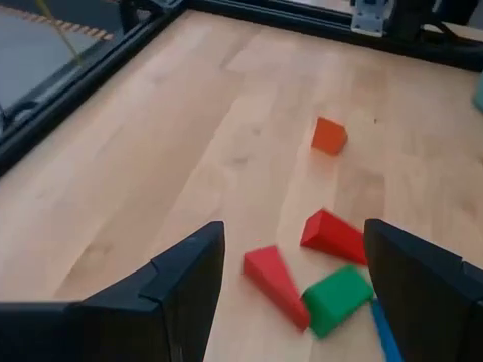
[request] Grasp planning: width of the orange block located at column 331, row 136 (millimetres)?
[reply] 35 millimetres
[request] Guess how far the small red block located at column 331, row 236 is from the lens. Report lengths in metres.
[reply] 0.267 metres
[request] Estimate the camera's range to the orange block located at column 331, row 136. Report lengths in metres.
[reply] 0.343 metres
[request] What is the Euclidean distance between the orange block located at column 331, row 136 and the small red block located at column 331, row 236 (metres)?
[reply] 0.121 metres
